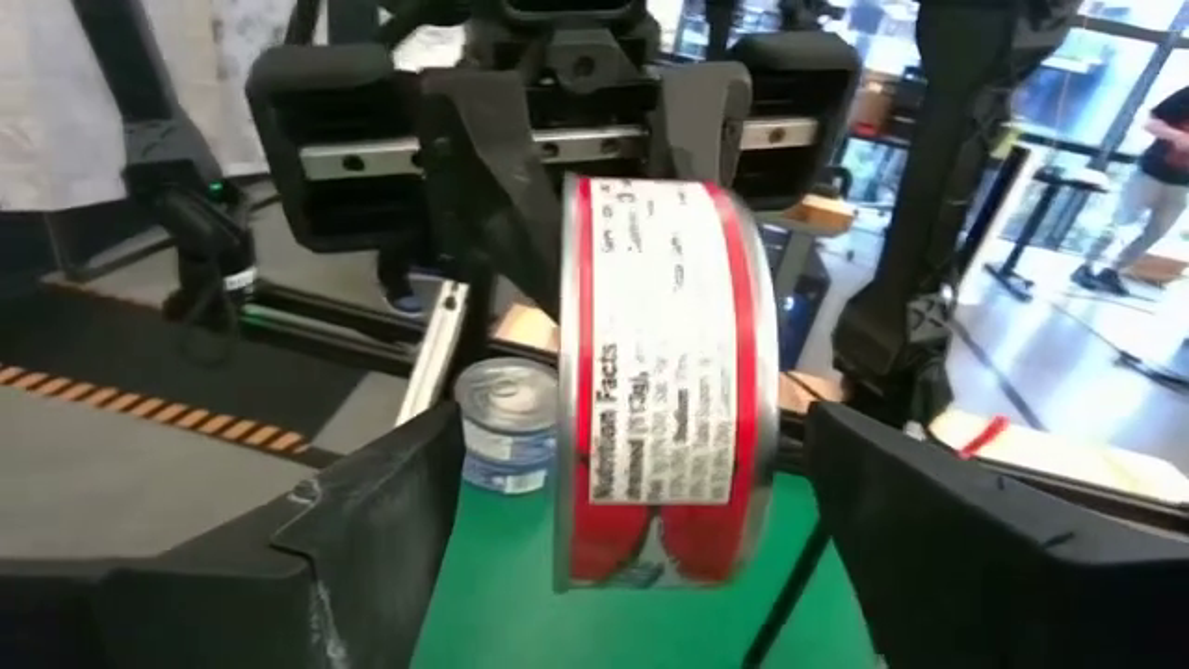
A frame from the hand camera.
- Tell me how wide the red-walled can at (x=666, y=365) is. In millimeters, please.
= 36
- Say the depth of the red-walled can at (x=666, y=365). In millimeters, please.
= 99
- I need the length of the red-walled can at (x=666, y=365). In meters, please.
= 0.076
